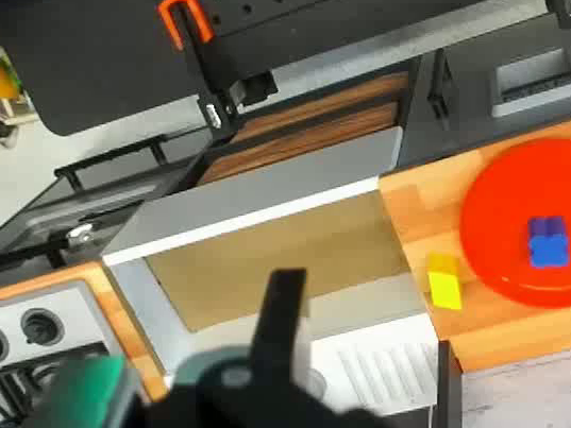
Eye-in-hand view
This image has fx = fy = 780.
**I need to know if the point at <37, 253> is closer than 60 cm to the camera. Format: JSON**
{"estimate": false}

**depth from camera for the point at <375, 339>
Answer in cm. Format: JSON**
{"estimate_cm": 90.1}

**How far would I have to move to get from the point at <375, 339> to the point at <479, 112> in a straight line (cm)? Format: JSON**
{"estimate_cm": 29.5}

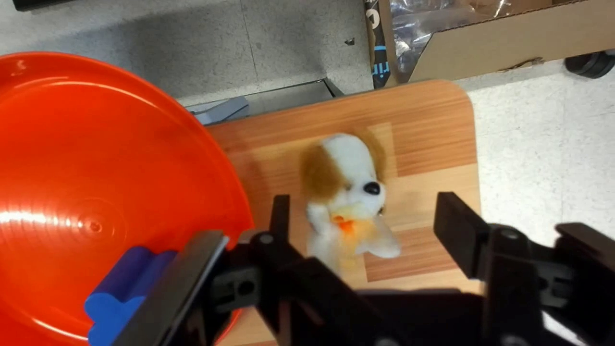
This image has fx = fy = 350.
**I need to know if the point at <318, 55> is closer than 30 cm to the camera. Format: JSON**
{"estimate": false}

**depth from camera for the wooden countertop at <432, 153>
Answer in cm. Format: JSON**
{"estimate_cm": 18.9}

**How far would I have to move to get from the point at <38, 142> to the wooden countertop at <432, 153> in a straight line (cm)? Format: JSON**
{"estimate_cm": 20.7}

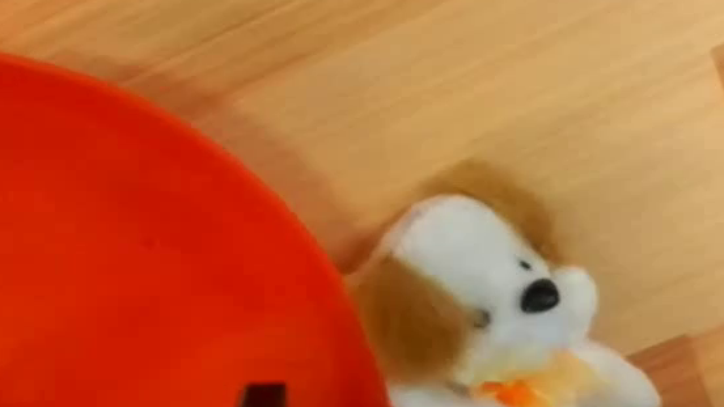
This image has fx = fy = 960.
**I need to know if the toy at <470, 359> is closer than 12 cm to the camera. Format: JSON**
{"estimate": false}

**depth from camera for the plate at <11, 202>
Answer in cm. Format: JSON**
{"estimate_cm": 21.9}

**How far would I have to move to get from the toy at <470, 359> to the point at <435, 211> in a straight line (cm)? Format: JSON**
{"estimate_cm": 3.3}

